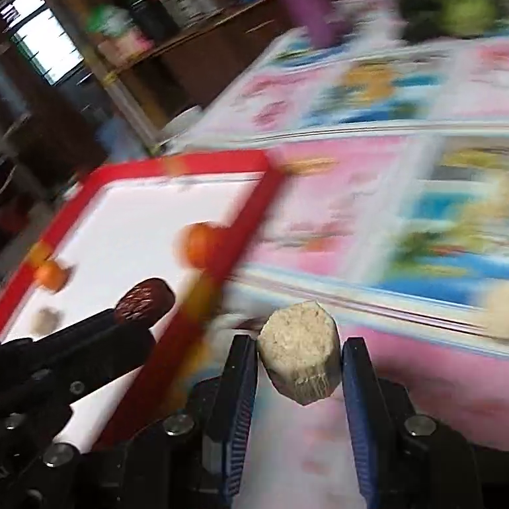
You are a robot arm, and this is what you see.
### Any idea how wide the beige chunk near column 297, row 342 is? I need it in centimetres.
Around 2.3 cm, I'd say.

